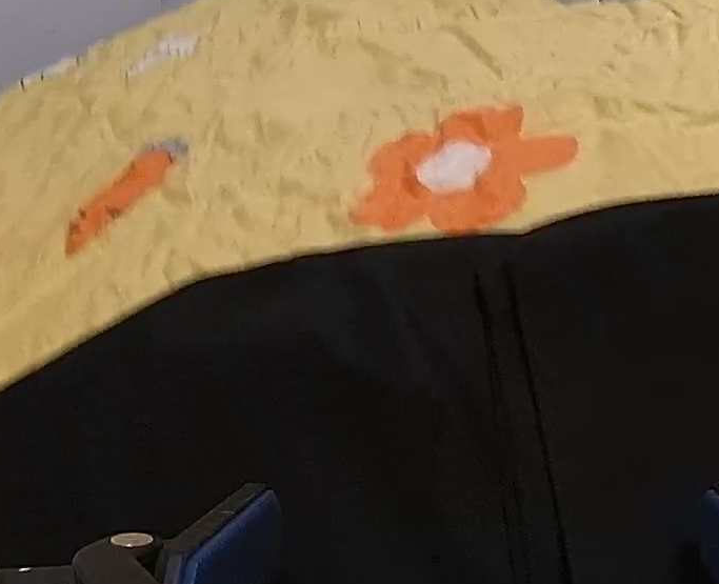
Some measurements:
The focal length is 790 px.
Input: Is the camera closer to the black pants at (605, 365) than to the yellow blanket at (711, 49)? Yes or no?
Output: Yes
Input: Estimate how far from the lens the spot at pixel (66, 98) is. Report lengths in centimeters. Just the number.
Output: 62.1
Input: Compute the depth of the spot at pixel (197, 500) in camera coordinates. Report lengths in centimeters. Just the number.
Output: 19.9
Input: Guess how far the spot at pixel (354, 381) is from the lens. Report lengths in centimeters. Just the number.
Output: 21.2
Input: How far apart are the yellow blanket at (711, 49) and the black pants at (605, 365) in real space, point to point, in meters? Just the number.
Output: 0.225
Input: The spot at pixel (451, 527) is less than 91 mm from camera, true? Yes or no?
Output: No
